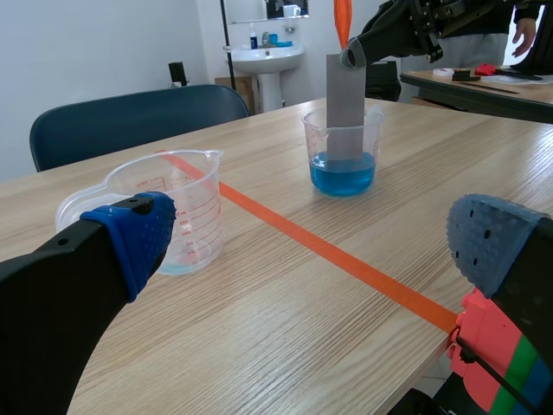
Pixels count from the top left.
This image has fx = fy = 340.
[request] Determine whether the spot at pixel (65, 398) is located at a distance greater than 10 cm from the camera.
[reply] No.
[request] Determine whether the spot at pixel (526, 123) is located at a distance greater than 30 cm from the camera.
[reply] Yes.
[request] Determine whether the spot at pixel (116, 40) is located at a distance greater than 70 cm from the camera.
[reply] Yes.
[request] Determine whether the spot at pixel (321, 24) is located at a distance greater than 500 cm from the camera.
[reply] No.
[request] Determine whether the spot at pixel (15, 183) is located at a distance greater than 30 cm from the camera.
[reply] Yes.
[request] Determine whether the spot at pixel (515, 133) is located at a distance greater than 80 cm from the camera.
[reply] No.
